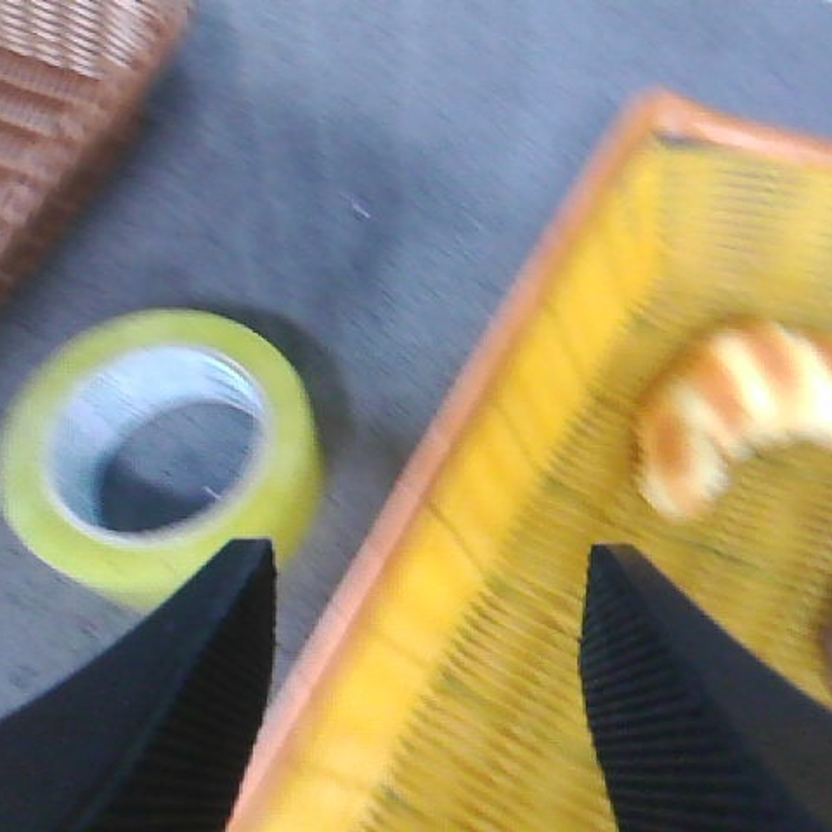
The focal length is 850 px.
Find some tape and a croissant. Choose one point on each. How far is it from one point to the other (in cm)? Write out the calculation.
Tape: at (146, 364), depth: about 34.4 cm
Croissant: at (761, 385), depth: about 32.6 cm
Difference in the image plane: about 24.0 cm
Depth difference = 34.4 - 32.6 = 1.8 cm
Distance = sqrt(difference in the image plane^2 + depth difference^2) = sqrt(24.0^2 + 1.8^2) = 24.1 cm
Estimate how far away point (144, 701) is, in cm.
7.4
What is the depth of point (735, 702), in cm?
7.7
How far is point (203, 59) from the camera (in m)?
0.445
